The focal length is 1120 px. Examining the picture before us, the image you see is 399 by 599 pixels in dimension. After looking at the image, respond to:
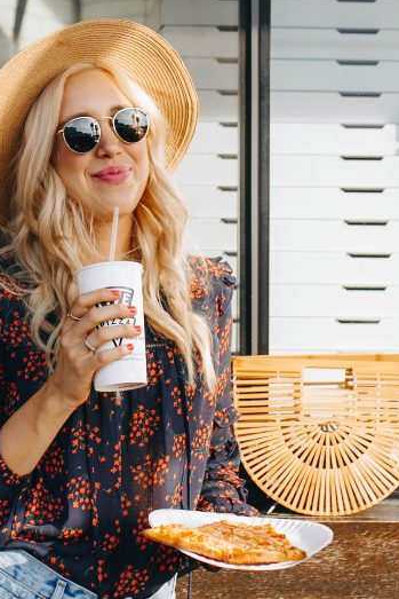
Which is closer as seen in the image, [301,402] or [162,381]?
[162,381]

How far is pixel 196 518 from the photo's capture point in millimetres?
2136

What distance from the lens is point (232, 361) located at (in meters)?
2.70

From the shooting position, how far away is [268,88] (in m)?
3.02

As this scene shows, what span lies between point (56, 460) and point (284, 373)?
89 centimetres

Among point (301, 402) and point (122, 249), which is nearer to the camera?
point (122, 249)

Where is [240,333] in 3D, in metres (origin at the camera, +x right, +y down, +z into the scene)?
(0.11, 0.09, 3.03)

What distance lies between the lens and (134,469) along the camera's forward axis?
7.08 feet

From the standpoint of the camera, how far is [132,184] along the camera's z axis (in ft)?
7.23

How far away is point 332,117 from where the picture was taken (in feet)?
10.8

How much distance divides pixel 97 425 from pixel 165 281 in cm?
32

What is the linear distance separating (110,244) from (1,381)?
350 millimetres

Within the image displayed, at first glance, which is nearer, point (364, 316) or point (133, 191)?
point (133, 191)

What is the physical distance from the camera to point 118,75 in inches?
89.1

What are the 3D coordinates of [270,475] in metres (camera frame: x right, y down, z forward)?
(0.17, 0.43, 2.86)

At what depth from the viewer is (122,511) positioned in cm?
213

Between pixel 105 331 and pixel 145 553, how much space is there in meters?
0.48

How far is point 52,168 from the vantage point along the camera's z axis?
87.8 inches

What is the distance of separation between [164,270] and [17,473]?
0.50 meters

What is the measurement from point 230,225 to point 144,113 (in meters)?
0.94

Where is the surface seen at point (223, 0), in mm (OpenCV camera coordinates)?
(69, -825, 3065)
